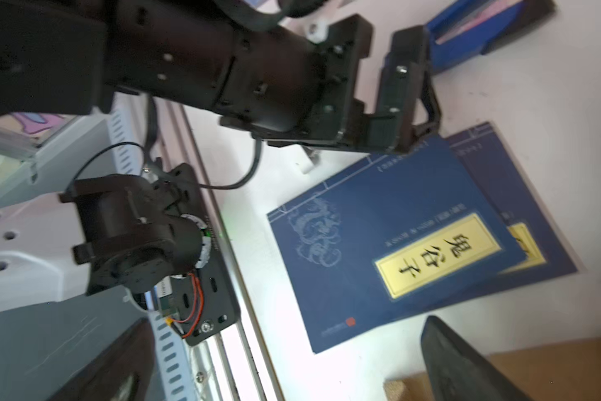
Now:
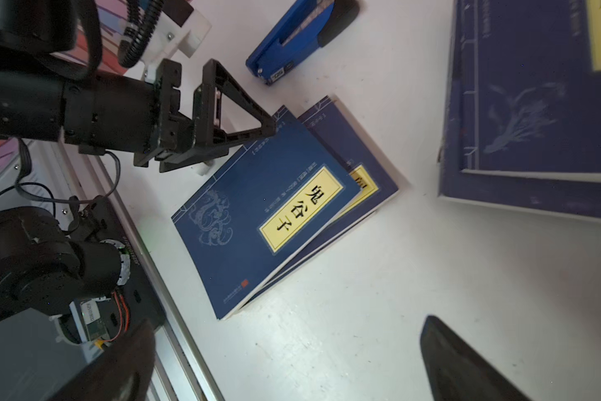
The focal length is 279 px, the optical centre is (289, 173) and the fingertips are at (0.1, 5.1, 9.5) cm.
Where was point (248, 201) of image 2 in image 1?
[365, 225]
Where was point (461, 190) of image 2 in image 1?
out of view
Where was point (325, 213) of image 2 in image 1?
[470, 274]
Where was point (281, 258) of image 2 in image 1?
[401, 309]
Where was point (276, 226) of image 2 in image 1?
[399, 268]
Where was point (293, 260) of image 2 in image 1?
[413, 313]
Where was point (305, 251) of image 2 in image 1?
[430, 307]
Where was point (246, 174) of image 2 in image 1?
[367, 192]
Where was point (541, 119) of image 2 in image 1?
out of view
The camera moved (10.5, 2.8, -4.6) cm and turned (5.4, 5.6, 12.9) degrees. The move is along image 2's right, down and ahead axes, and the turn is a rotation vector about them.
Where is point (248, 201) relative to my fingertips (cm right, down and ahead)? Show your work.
Same point in image 1: (365, 225)
Lens distortion: small
Without the rotation = (365, 225) rotated by (-5.4, -5.6, -12.9) degrees = (350, 236)
Parallax in x = 350 - 248 = 102 px
Pixels from centre = 350 - 289 = 61 px
Depth = (focal length * move right - pixels from centre * move ahead) / parallax = (279 * 10.5 - 61 * (-4.6)) / 102 = (2929.5 - (-280.6)) / 102 = 3210.1 / 102 = 31.5 cm
Right of the camera: about -4.7 cm
Down from the camera: about 2.9 cm
Offset = (right, down, depth) - fingertips = (-4.7, 2.9, 31.5) - (0.1, 5.1, 9.5) = (-4.8, -2.2, 22.0) cm
If I closed now, would that point be between the fingertips? no
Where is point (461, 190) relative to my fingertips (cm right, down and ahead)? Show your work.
Same point in image 1: out of view, so can't triangulate
Estimated depth: about 24.7 cm
Right of the camera = (x - centre x) * depth / focal length = (461 - 289) * 24.7 / 279 = 15.2 cm
Down from the camera = (y - centre y) * depth / focal length = (190 - 173) * 24.7 / 279 = 1.5 cm
Offset = (right, down, depth) - fingertips = (15.2, 1.5, 24.7) - (0.1, 5.1, 9.5) = (15.1, -3.6, 15.2) cm
If I closed now, would that point be between the fingertips? no
